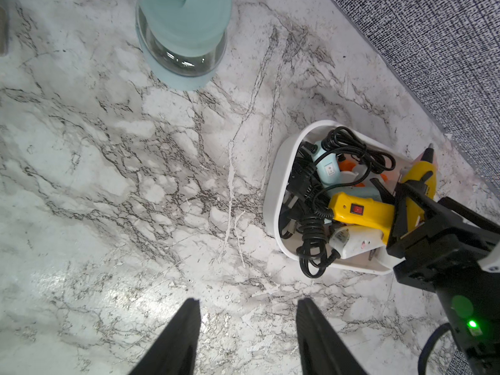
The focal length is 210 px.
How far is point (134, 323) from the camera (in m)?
0.27
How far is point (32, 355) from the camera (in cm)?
23.7
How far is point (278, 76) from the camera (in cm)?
29.0
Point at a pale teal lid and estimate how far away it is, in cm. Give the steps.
Location: (188, 17)
Edge pixels: (148, 23), (227, 23)
Size in the image = 227 - 148 = 79 px
True size: about 5.6 cm
Distance from the camera = focal length * true size / size in the image = 210 * 5.6 / 79 = 14.9 cm
